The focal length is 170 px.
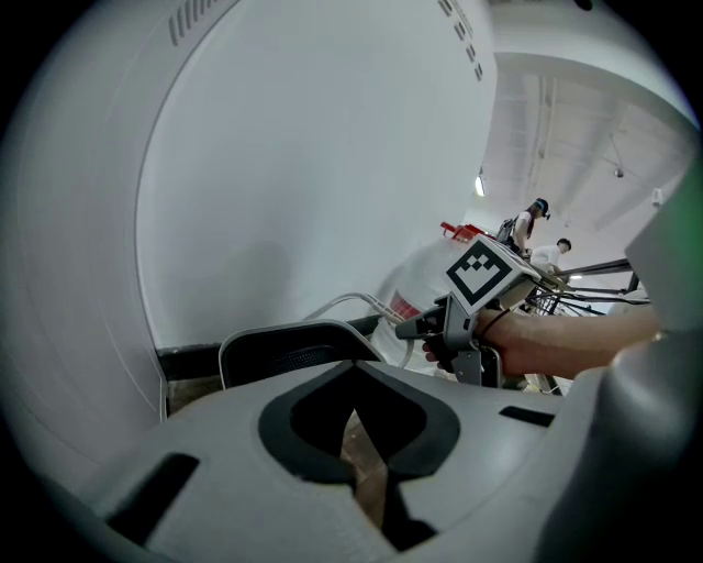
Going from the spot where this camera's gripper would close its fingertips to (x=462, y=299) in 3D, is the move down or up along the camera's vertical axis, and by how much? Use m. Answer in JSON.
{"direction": "up", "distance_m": 0.033}

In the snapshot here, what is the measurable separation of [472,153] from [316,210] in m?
0.91

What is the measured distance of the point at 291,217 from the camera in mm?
287

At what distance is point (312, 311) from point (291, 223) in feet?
0.80

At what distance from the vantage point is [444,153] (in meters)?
0.47

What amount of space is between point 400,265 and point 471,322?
0.48 metres

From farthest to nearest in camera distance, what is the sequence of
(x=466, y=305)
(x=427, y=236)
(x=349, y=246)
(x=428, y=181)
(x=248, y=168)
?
1. (x=427, y=236)
2. (x=428, y=181)
3. (x=349, y=246)
4. (x=248, y=168)
5. (x=466, y=305)

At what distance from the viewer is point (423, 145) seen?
394 millimetres

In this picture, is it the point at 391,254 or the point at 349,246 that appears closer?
the point at 349,246

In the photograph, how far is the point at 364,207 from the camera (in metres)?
0.38

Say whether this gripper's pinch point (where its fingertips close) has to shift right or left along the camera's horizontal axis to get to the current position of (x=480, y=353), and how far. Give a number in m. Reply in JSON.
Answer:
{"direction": "right", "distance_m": 0.138}

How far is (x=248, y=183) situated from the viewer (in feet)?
0.70

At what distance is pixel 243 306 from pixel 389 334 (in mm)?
414

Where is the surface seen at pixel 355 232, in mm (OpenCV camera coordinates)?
(10, -119, 403)

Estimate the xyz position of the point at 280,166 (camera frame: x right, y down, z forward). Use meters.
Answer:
(-0.115, -0.187, 0.229)

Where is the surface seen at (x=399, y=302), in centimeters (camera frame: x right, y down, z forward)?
(15.2, 7.1, 51.2)

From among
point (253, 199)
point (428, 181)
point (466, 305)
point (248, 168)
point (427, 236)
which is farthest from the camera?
point (427, 236)

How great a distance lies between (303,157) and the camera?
0.794ft

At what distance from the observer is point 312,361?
0.34 metres

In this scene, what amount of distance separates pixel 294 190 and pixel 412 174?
356 millimetres

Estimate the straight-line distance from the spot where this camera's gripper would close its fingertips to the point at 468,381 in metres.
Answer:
0.16

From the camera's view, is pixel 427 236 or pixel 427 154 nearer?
pixel 427 154

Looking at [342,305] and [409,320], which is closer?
[409,320]

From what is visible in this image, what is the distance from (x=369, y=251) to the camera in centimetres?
47.0

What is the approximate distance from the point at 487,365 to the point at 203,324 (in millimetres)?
464

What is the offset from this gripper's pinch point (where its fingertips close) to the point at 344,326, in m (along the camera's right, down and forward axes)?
(-0.023, 0.049, 0.255)

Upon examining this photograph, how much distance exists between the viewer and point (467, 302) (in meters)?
0.15
